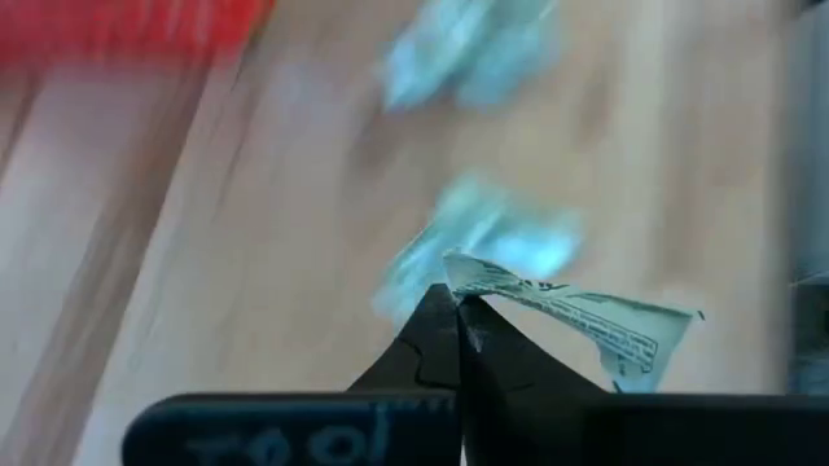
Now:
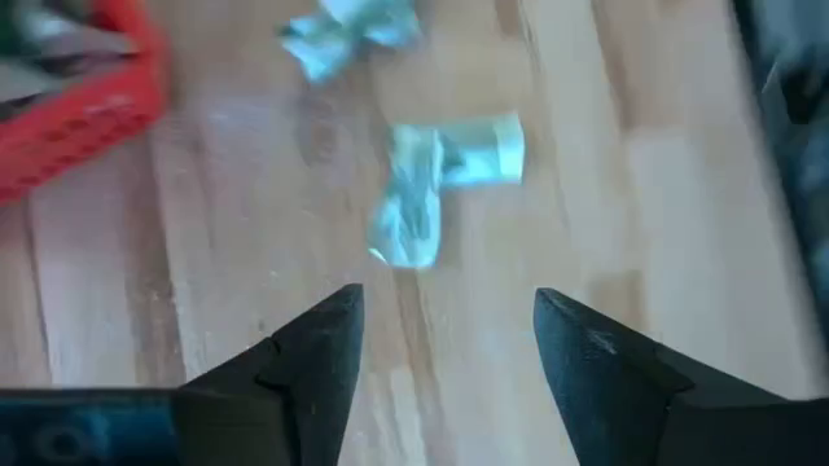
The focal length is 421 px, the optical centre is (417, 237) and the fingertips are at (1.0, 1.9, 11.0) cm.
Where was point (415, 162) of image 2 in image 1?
[465, 211]
